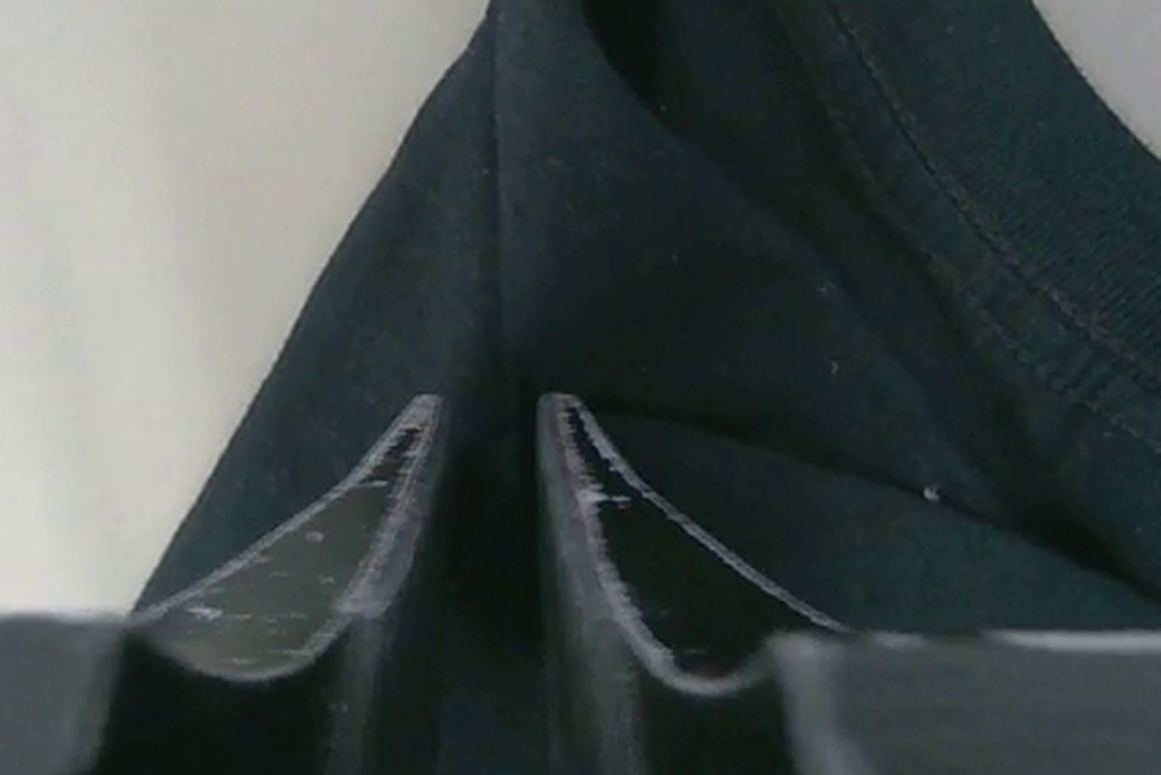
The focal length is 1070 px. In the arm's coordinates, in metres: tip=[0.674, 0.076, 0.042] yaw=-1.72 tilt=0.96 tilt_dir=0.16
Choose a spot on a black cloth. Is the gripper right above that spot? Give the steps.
Black cloth: pixel (759, 180)
Spot straight below the gripper: (495, 417)
Error right in the picture: about 0.037 m
Error up in the picture: about 0.032 m
Picture right, in the arm's axes = (cos(yaw), sin(yaw)) = (cos(-1.72), sin(-1.72)) = (-0.149, -0.989)
Picture up, in the arm's axes = (-sin(yaw), cos(yaw)) = (0.989, -0.149)
Move = error right * picture right + error up * picture up = 0.037 * (-0.149, -0.989) + 0.032 * (0.989, -0.149) = (0.026, -0.041) m
Target = tip + move = (0.674, 0.076) + (0.026, -0.041) = (0.700, 0.035) m
Length of the move = sqrt(0.026^2 + (-0.041)^2) = 0.049 m
Lined up (within 0.02 m)? 0.049 >= 0.02, so no
